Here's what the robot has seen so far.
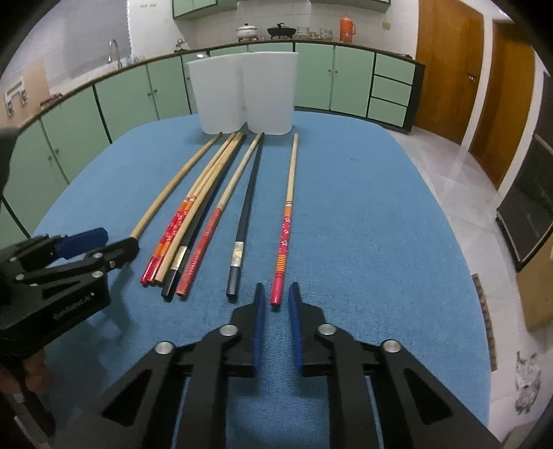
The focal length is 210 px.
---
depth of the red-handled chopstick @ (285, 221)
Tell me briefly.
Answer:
Around 6.3 in.
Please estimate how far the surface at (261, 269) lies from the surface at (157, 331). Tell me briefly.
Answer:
Straight line: 3.2 in.
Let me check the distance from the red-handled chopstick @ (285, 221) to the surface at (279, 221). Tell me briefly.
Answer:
Estimated: 0.3 in.
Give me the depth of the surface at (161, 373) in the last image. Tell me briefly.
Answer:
The depth is 1.9 in.
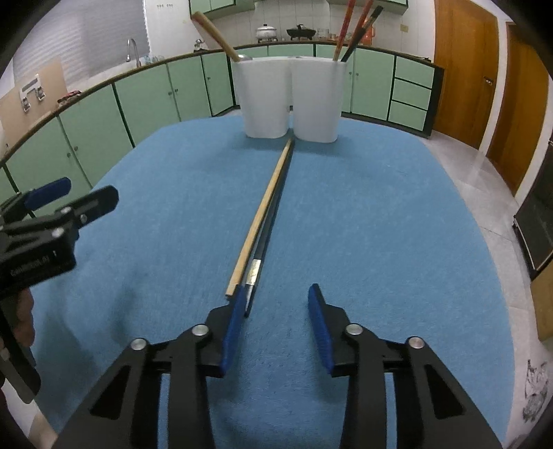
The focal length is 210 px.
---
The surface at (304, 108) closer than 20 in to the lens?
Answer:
yep
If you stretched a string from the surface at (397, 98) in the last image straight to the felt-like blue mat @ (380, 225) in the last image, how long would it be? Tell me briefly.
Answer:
~78.9 in
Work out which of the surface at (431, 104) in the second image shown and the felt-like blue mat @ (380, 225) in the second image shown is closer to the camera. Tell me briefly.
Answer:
The felt-like blue mat @ (380, 225) in the second image shown, it seems.
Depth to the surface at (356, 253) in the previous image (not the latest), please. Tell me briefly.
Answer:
It's 5.6 in away.
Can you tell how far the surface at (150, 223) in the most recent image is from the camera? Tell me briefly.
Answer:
Around 7.4 in.
